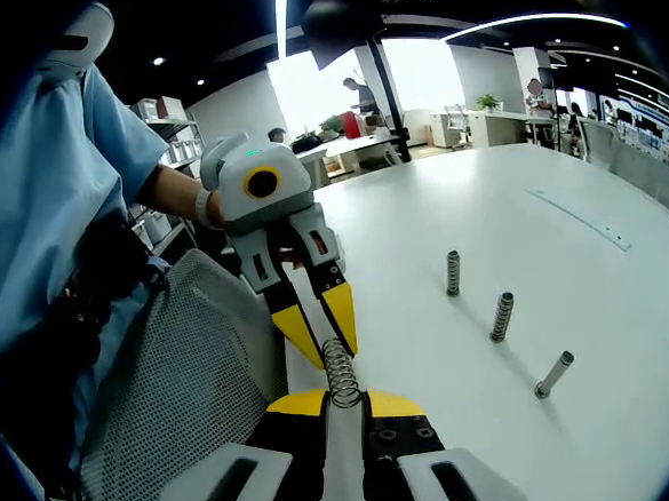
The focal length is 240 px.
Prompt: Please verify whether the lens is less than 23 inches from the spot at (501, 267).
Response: yes

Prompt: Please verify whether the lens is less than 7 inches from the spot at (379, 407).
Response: yes

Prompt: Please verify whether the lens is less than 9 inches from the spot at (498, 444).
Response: yes

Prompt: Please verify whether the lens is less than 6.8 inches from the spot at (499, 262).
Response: no

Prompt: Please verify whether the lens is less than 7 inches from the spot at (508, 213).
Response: no

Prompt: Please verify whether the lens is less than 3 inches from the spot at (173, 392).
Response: no

